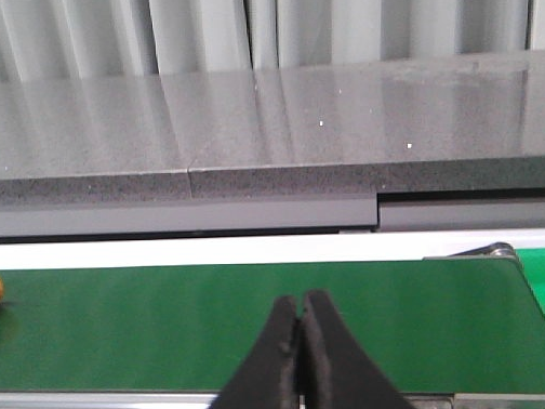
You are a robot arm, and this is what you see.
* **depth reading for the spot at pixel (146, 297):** 442 millimeters.
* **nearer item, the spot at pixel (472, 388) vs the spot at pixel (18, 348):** The spot at pixel (472, 388).
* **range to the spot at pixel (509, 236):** 599 millimeters.
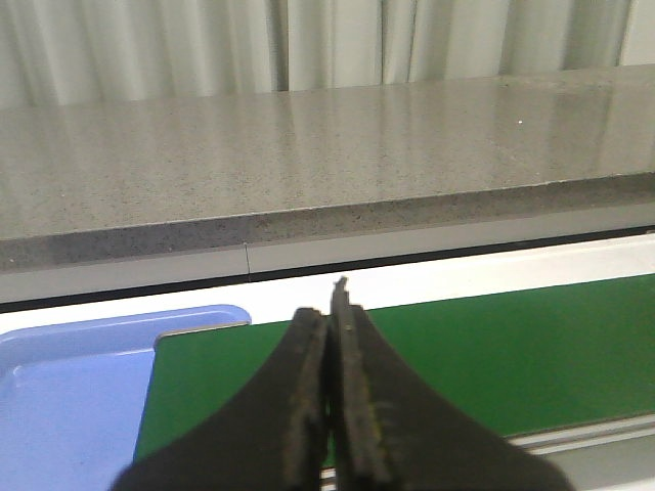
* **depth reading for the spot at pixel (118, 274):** 599 millimeters.
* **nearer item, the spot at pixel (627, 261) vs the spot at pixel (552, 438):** The spot at pixel (552, 438).
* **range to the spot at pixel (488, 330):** 421 millimeters.
